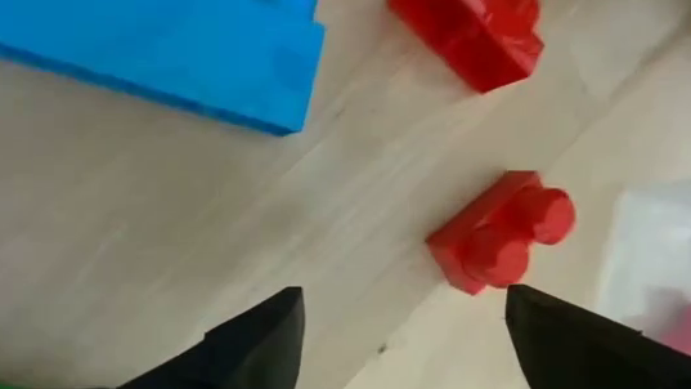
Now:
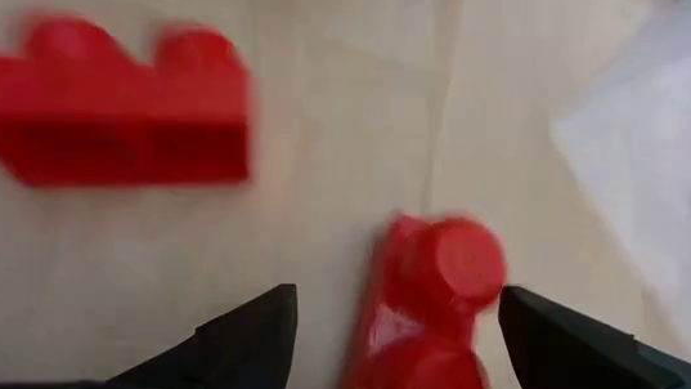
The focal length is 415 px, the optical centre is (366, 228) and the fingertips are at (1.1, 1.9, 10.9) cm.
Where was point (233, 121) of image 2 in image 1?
[525, 72]
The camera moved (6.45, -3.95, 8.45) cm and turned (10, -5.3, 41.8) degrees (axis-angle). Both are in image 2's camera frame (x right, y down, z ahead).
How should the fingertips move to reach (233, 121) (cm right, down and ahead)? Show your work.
Same point in image 1: (525, 72)
Lens distortion: small
With the camera's turn undone = (525, 72) rotated by (-10, 5.3, -41.8) degrees = (439, 67)
Shift in x = 439 - 233 = 206 px
Pixels from centre = 439 - 366 = 73 px
Depth = (focal length * move right - pixels from centre * move ahead) / shift = (415 * 6.45 - 73 * 8.45) / 206 = (2676.75 - 616.85) / 206 = 2059.9 / 206 = 10.0 cm
Right of the camera = (x - centre x) * depth / focal length = (233 - 366) * 10.0 / 415 = -3.2 cm
Down from the camera = (y - centre y) * depth / focal length = (121 - 228) * 10.0 / 415 = -2.6 cm
From the fingertips = (right, down, depth) - fingertips = (-3.2, -2.6, 10.0) - (1.1, 1.9, 10.9) = (-4.3, -4.5, -0.9) cm
Would closing now pinch that exact spot? no
